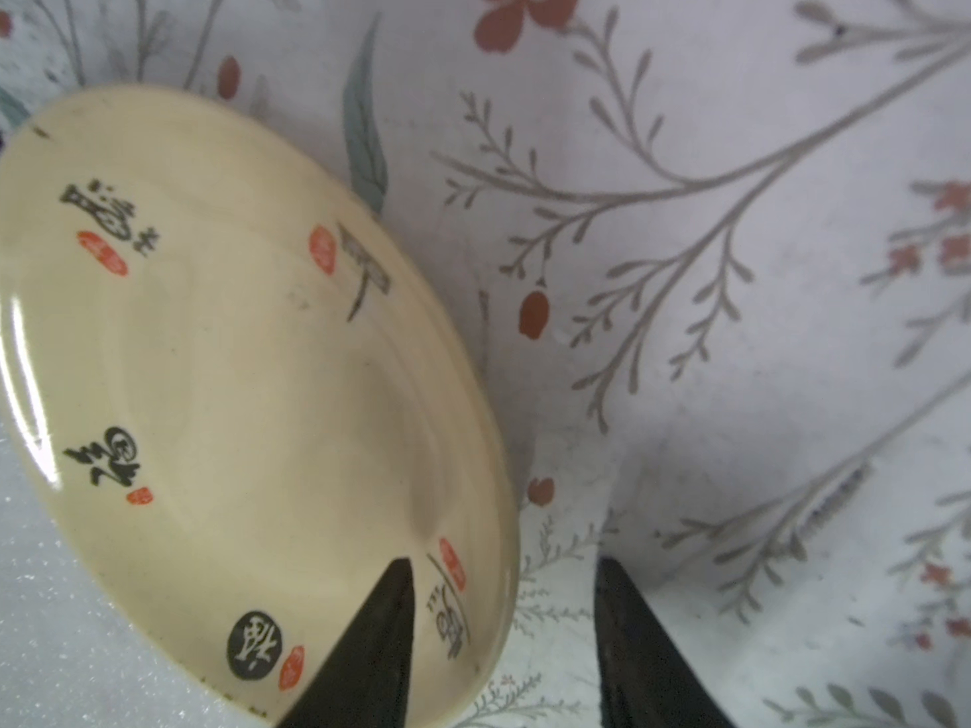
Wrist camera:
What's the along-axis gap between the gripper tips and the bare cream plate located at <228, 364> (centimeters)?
3.4 centimeters.
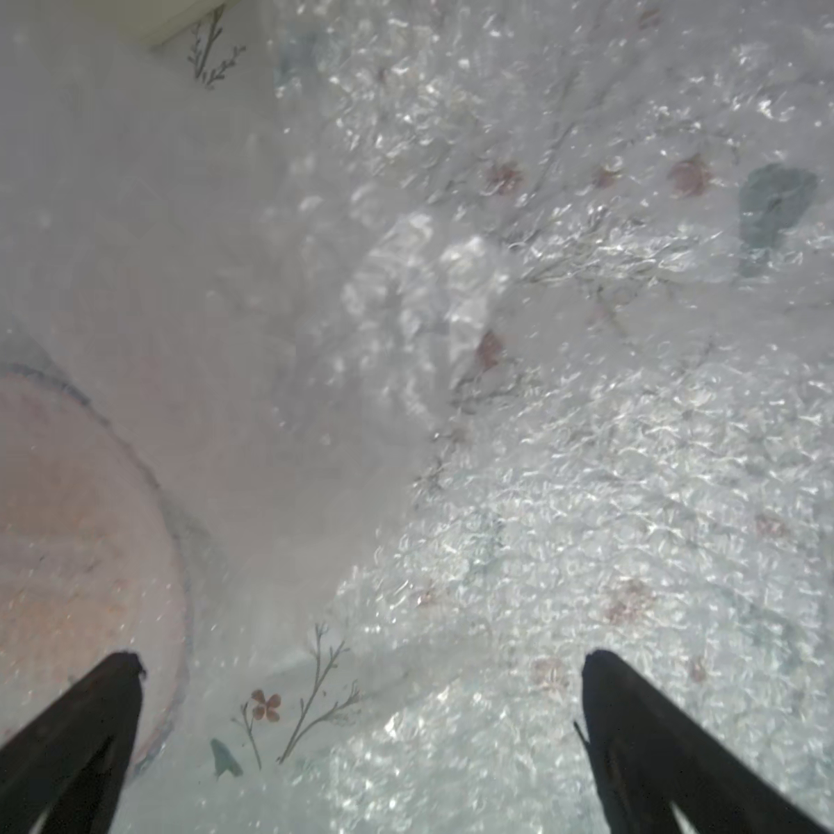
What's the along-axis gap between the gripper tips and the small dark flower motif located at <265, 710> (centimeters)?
5.6 centimeters.
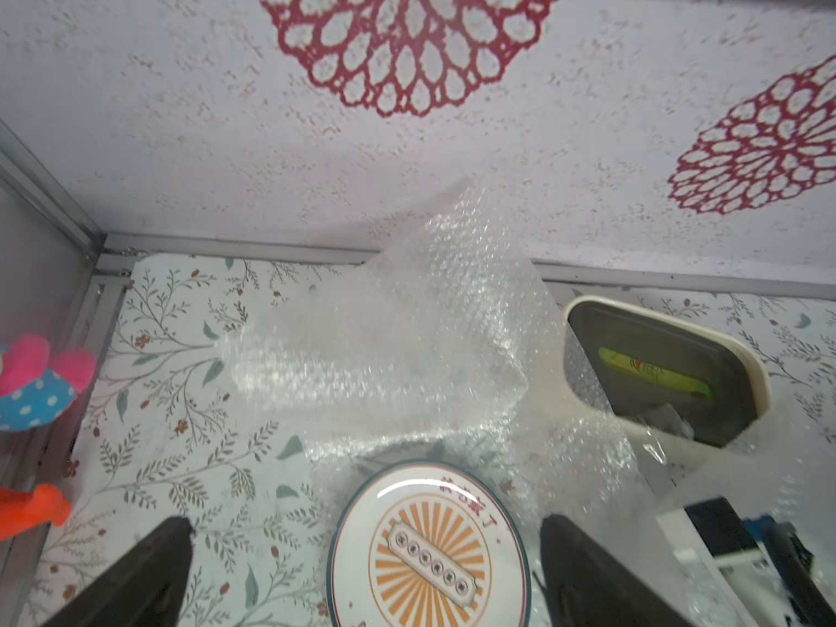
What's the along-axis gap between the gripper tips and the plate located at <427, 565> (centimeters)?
14.5 centimeters.
